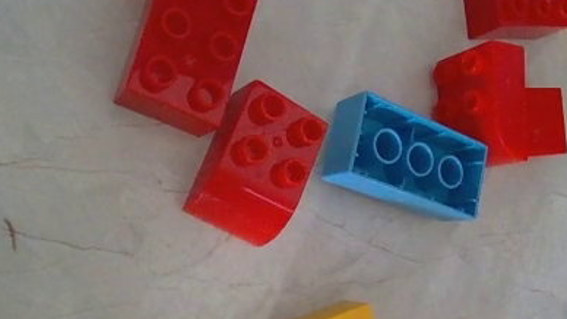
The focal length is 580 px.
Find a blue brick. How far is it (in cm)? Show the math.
Location: (404, 155)
Edge pixels: (393, 204), (420, 116)
Size in the image = √((420 - 393)² + (204 - 116)²) = 92 px
Real size ≈ 3.5 cm
Distance from the camera = focal length · real size / size in the image = 580 · 3.5 / 92 = 22.1 cm
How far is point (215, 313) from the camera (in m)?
0.202
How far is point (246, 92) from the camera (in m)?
0.193
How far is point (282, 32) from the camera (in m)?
0.216
